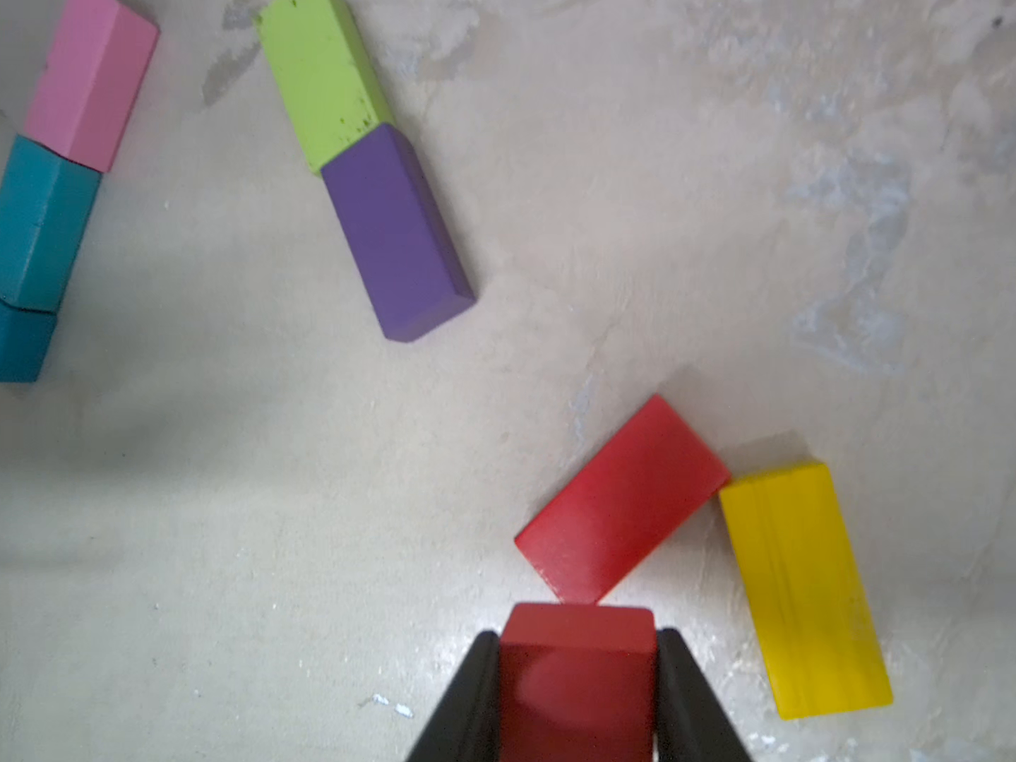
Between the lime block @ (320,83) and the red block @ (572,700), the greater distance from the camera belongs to the lime block.
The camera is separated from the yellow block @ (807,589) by 12.7 cm.
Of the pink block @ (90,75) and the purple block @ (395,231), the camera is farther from the pink block.
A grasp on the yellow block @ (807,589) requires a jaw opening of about 2.9 cm.
